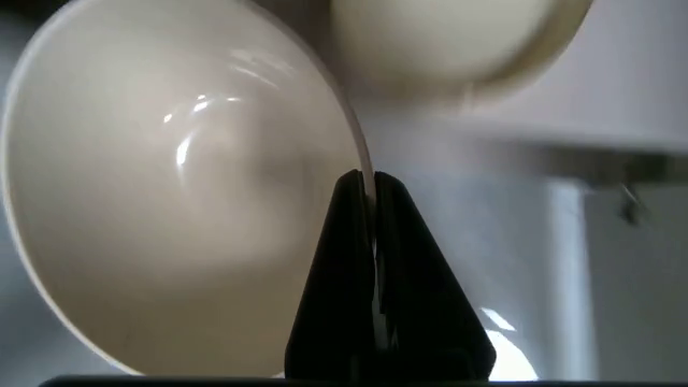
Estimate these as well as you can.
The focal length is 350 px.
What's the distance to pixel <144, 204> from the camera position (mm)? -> That's 177 millimeters.
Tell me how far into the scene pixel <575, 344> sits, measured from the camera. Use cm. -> That's 55.2 centimeters.
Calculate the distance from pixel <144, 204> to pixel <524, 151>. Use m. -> It comes to 0.401 meters.
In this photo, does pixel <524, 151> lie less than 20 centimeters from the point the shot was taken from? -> no
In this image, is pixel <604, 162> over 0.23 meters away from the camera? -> yes
